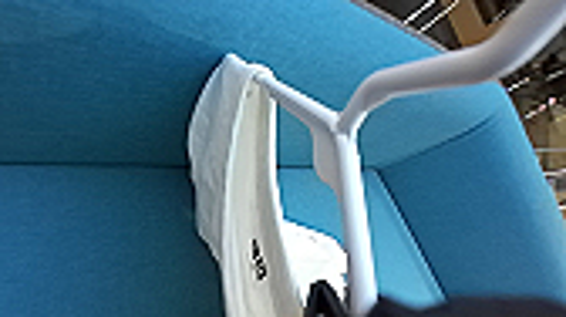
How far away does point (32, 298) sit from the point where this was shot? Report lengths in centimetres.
Point (32, 298) appears at a camera distance of 34.5 cm.
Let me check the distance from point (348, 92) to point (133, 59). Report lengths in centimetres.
From point (348, 92) to point (133, 59) it is 26.9 cm.
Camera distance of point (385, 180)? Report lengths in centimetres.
The range from the camera to point (385, 180) is 84.9 cm.
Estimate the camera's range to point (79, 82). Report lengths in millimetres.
In camera coordinates, point (79, 82) has a depth of 271 mm.
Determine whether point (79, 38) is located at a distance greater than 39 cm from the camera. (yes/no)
no
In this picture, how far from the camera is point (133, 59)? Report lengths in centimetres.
The camera is separated from point (133, 59) by 26.2 cm.
